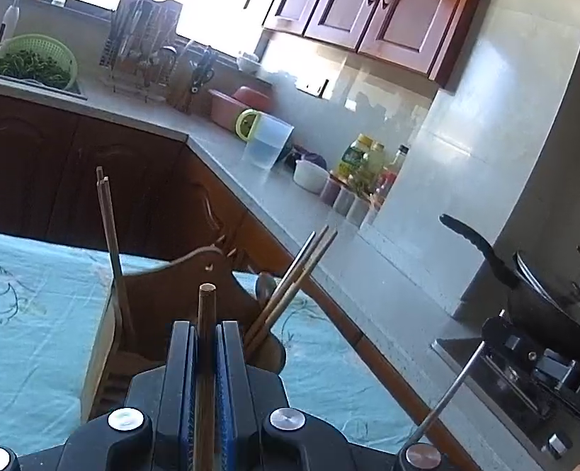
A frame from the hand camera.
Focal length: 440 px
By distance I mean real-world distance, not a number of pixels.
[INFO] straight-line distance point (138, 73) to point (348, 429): 162 cm
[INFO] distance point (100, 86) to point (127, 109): 29 cm
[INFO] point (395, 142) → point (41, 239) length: 127 cm
